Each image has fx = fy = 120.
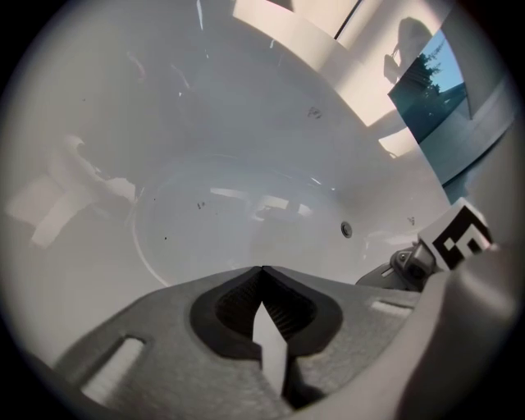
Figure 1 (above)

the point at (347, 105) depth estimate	26.9 cm
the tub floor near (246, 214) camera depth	32.3 cm
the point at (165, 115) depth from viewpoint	20.3 cm
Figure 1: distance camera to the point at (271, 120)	31.4 cm
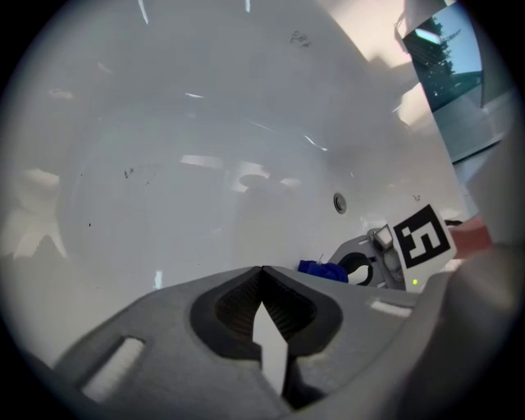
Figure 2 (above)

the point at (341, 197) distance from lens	38.0 cm
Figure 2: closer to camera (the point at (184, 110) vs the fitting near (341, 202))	the point at (184, 110)
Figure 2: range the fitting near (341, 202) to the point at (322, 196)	9.3 cm
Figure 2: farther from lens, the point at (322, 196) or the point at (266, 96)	the point at (322, 196)
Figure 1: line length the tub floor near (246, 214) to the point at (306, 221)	19.7 cm
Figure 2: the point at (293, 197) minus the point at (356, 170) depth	-8.8 cm
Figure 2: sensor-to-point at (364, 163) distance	35.0 cm
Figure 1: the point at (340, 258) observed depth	37.7 cm
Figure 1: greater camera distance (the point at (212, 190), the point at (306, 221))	the point at (306, 221)
